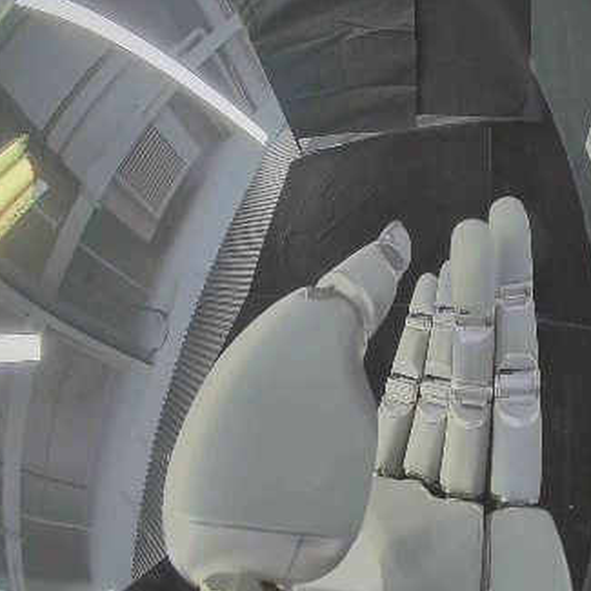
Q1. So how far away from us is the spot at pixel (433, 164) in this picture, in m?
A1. 0.974

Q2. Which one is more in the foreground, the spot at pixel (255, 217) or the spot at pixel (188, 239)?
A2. spot at pixel (255, 217)

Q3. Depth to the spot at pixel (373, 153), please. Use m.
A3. 1.193

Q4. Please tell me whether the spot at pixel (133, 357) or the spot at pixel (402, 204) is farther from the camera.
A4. spot at pixel (133, 357)

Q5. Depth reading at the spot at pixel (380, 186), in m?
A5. 1.062

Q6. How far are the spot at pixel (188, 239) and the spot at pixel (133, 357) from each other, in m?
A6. 0.802

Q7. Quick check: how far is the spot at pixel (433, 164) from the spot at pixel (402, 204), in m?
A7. 0.257

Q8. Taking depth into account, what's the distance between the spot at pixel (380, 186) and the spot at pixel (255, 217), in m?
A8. 0.793

